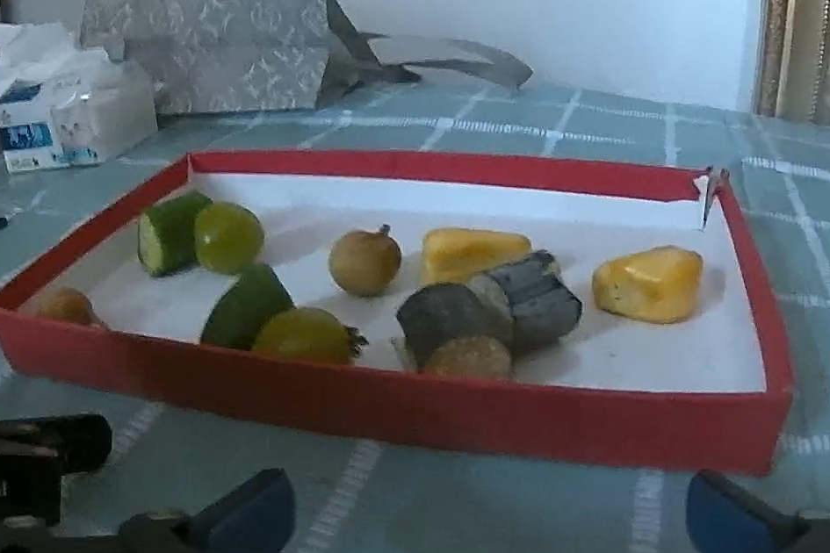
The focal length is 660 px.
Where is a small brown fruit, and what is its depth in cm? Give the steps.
Location: (365, 262)
Edges: (328, 269), (401, 256)
Size in pixels = √((401 - 328)² + (269 - 256)²) = 74 px
Physical size ≈ 3.2 cm
Depth = focal length × physical size / size in pixels = 660 × 3.2 / 74 = 28.5 cm
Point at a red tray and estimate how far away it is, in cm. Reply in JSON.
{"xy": [545, 420], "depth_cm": 19.3}
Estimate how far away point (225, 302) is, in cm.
23.2
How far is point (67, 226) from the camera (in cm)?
36.9
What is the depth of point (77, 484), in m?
0.186
